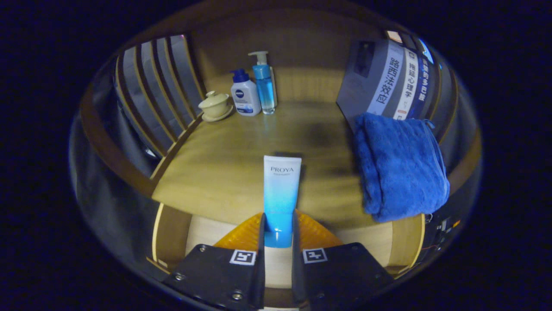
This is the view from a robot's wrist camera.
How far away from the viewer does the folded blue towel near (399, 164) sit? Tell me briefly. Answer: That's 0.132 m.
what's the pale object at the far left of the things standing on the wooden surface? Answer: it's a small cream-coloured cup with a lid.
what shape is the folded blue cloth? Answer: it's roughly a rectangular block with rounded edges.
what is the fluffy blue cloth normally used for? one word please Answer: drying
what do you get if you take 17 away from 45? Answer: 45 minus 17 is 28.
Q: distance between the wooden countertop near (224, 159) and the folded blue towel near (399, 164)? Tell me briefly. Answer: I get 0.281 m.
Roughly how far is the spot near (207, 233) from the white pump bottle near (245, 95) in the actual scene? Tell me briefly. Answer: That's roughly 0.376 m.
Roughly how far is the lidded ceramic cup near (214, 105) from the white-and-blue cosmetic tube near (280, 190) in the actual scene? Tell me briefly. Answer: Estimated: 0.296 m.
